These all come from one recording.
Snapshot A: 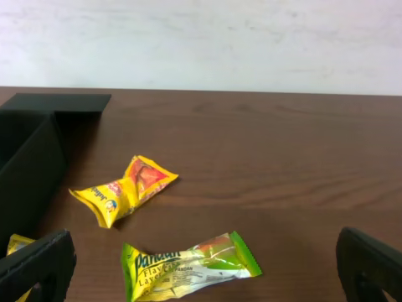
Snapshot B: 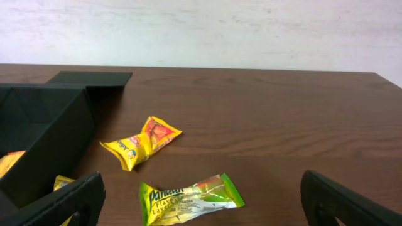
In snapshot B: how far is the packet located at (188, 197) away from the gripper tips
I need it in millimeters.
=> Approx. 165 mm
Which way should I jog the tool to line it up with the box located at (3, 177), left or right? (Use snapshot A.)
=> Left
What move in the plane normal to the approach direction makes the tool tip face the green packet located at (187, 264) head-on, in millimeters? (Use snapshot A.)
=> Left 12 mm, down 125 mm
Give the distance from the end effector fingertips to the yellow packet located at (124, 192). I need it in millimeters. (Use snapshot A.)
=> Approx. 223 mm
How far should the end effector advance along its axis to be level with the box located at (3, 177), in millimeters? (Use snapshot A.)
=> Approx. 141 mm
